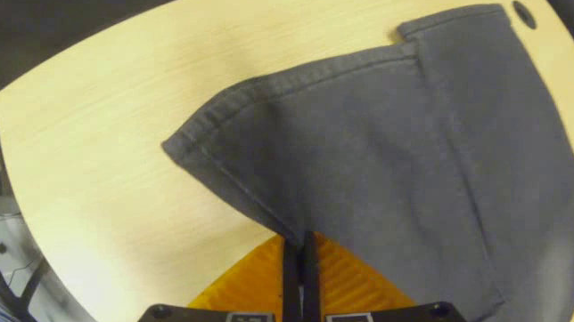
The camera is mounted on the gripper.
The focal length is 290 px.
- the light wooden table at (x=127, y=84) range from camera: 19 centimetres.
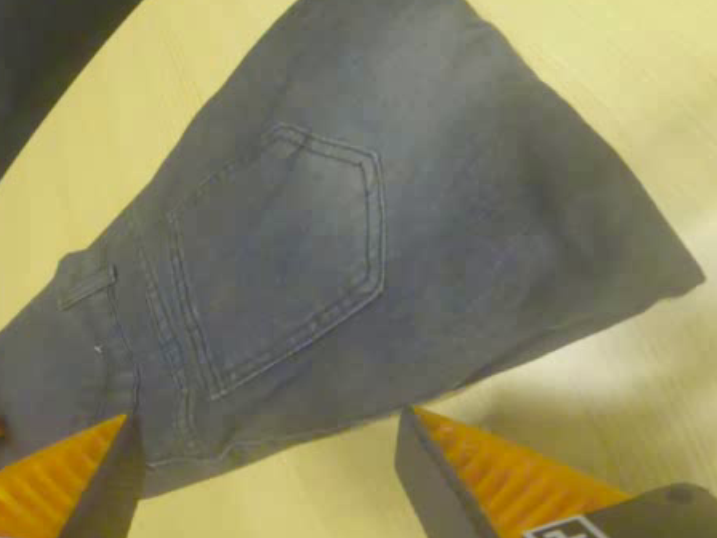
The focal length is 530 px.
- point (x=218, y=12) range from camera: 34 centimetres.
